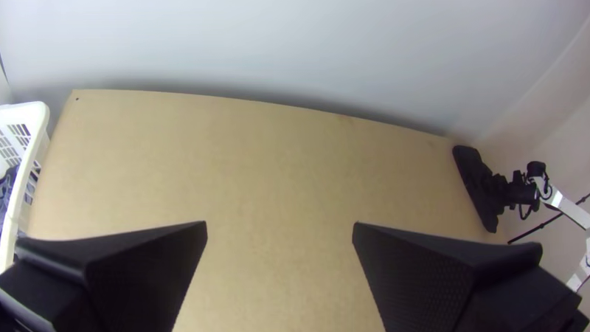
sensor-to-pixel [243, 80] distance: 0.579m
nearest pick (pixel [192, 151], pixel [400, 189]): pixel [192, 151]
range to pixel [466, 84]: 0.693m
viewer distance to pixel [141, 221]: 0.304m
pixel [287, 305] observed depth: 0.322m
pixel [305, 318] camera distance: 0.320m
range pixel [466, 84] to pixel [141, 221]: 0.961m
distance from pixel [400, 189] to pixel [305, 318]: 0.341m
